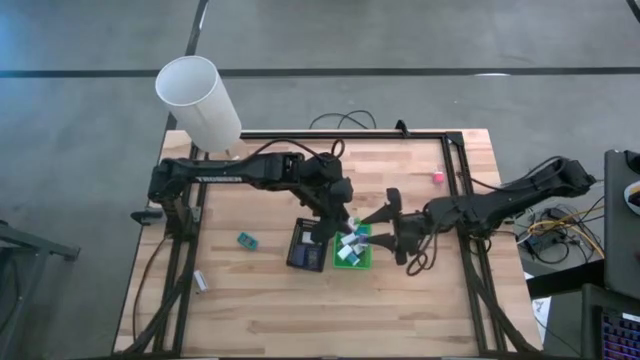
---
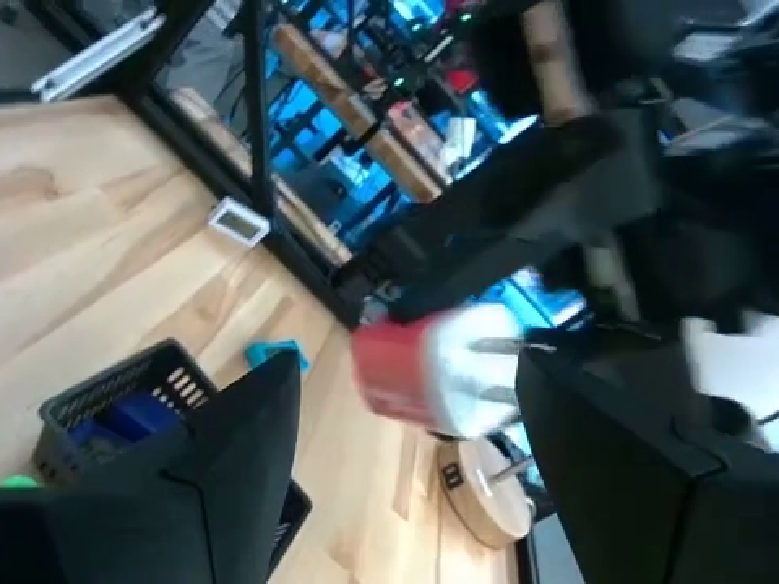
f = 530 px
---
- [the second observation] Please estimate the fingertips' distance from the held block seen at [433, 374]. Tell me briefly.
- 1.5 centimeters away.
